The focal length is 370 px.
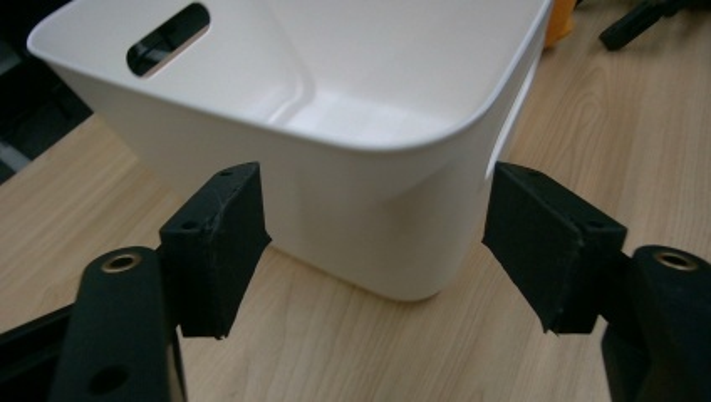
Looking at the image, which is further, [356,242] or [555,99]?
[555,99]

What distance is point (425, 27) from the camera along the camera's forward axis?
0.901ft

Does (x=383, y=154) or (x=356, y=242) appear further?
(x=356, y=242)

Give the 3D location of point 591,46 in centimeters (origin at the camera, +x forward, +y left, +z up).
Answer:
(36.4, -23.8, 15.7)

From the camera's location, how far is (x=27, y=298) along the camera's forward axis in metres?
0.273

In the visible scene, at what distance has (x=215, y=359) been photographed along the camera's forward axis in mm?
226

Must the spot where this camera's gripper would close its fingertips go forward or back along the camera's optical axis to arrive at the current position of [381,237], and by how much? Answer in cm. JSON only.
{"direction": "forward", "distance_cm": 5.5}

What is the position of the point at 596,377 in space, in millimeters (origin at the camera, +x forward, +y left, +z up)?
(192, -128, -94)

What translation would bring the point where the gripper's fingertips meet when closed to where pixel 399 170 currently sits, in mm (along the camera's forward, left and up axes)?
(3, -9, 5)

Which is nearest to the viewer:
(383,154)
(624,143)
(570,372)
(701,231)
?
(383,154)

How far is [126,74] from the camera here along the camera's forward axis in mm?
247

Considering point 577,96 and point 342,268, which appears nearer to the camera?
point 342,268

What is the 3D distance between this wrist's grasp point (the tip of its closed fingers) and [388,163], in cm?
0.8

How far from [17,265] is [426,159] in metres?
0.356

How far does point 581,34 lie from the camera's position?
378mm

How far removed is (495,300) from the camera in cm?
22.5

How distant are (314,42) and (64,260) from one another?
27.7cm

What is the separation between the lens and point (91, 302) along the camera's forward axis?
6.3cm

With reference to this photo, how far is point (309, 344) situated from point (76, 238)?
22.8 centimetres

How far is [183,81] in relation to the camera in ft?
0.927

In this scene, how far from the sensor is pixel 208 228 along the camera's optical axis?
7.6 centimetres

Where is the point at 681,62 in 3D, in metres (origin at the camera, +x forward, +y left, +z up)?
(0.329, -0.297, 0.126)

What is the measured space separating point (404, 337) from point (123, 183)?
0.290 m

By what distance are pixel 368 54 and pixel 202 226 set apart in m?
0.274

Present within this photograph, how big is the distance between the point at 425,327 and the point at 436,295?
2.2cm

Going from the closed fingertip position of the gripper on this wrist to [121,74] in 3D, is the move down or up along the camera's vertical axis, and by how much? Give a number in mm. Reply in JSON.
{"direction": "up", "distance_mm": 81}

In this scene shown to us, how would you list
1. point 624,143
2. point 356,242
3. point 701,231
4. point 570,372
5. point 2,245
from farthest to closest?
point 2,245, point 624,143, point 701,231, point 570,372, point 356,242
